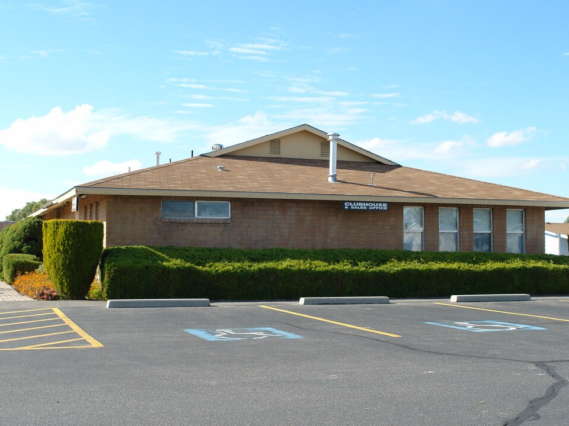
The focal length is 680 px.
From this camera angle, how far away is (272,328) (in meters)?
12.0

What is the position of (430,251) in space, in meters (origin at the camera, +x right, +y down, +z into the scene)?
(4.75, 1.26, 22.16)

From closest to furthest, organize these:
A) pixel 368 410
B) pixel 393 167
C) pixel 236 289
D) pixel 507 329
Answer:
pixel 368 410 < pixel 507 329 < pixel 236 289 < pixel 393 167

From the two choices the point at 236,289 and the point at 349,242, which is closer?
the point at 236,289

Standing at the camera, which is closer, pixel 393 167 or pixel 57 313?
pixel 57 313

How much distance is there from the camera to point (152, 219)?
20.6 metres

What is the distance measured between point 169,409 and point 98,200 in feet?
55.9

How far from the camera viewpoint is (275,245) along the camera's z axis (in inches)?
854

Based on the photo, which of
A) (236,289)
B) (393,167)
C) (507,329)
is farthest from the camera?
(393,167)

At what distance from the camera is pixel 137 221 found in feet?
67.4

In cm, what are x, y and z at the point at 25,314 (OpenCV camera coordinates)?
(-523, 205, 1393)

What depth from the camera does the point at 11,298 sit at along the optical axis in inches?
727

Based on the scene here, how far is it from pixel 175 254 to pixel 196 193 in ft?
7.66

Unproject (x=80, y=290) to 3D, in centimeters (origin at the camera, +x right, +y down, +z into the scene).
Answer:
(-528, 202, 1788)

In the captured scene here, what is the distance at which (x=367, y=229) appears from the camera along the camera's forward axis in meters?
22.7

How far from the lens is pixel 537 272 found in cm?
2139

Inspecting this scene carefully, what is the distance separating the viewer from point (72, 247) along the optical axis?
1762 centimetres

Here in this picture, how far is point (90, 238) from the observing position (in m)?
17.7

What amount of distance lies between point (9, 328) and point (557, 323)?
33.3ft

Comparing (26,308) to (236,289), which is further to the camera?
(236,289)

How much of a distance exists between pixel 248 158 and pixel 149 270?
1006 cm

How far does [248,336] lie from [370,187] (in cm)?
1321

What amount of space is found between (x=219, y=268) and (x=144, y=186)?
12.2 feet
